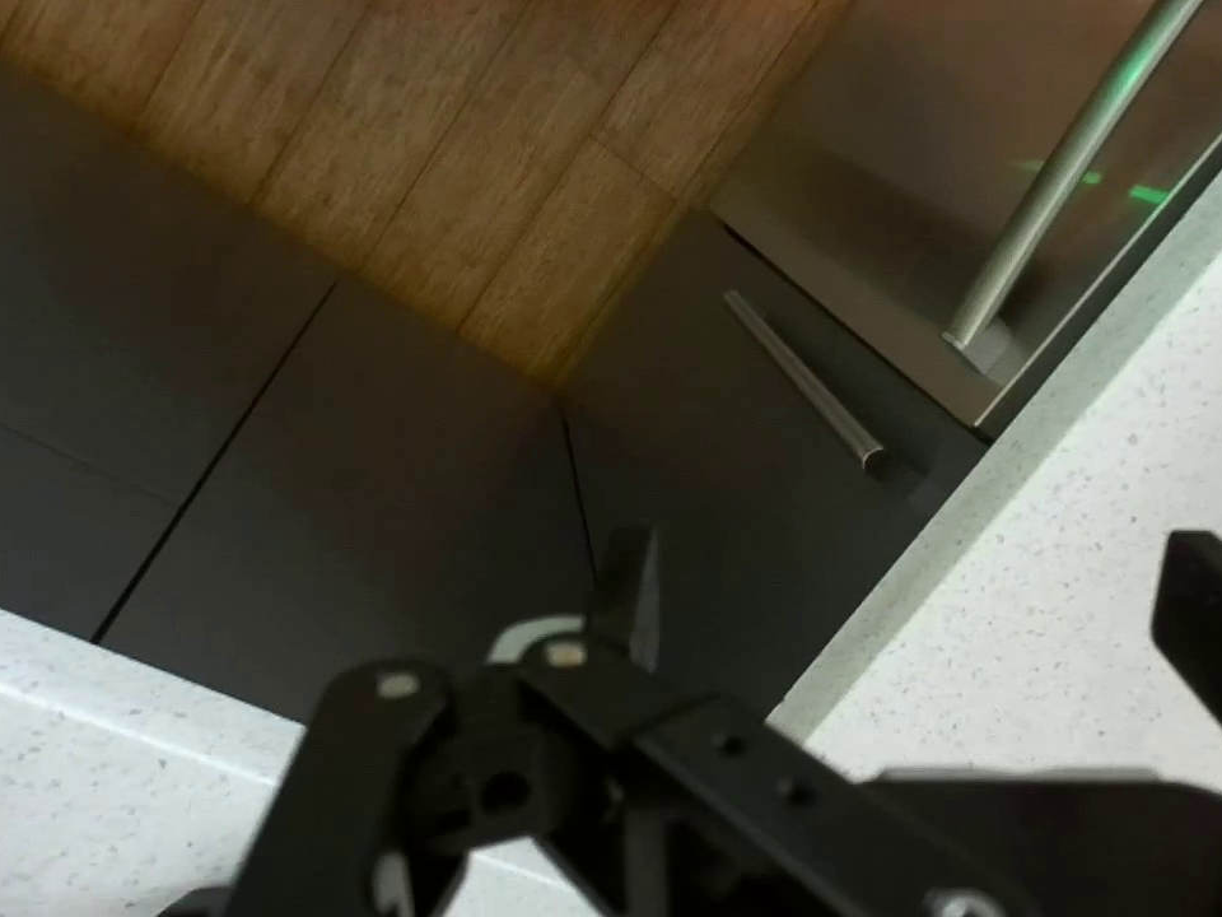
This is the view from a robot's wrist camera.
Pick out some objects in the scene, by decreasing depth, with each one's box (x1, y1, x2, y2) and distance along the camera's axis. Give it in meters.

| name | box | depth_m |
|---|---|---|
| dark gray cabinet | [565, 214, 985, 711] | 0.757 |
| dark gray cabinet | [104, 281, 592, 717] | 0.672 |

